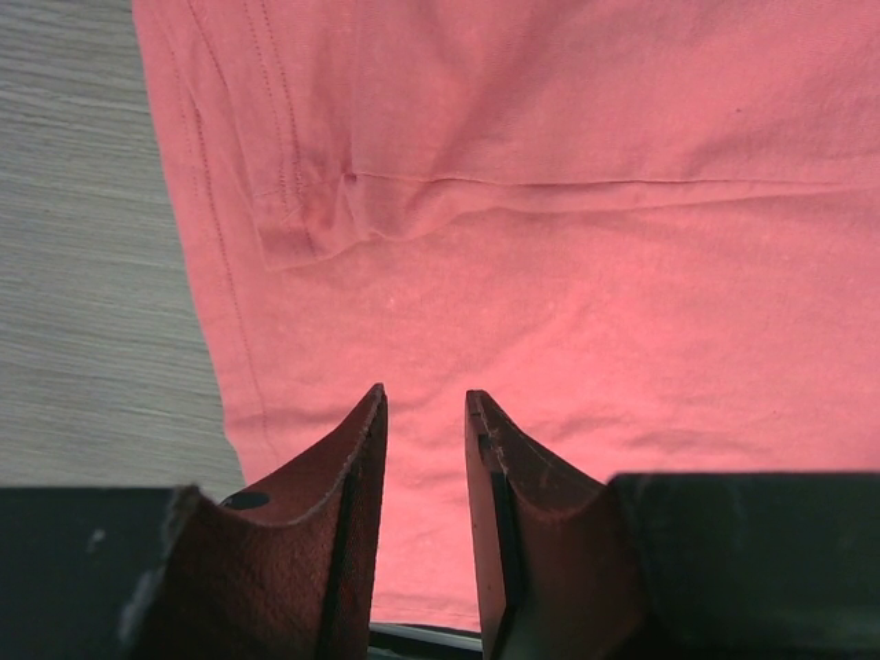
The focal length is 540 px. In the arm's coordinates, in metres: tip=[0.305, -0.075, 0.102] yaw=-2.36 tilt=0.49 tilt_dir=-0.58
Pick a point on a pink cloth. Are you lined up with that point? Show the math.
Pink cloth: pixel (627, 191)
Going straight down, the gripper lands at: (453, 295)
Gap right in the image ≈ 0.065 m
Gap up in the image ≈ 0.046 m
Image right, in the arm's axes = (cos(yaw), sin(yaw)) = (cos(-2.36), sin(-2.36)) = (-0.710, -0.704)
Image up, in the arm's axes = (-sin(yaw), cos(yaw)) = (0.704, -0.710)
Move = gap right × image right + gap up × image up = 0.065 × (-0.710, -0.704) + 0.046 × (0.704, -0.710) = (-0.014, -0.078) m
New position = tip + move = (0.305, -0.075) + (-0.014, -0.078) = (0.291, -0.153) m
Distance to move = √((-0.014)² + (-0.078)²) = 0.079 m
Lined up (within 0.02 m)? 0.079 ≥ 0.02, so no
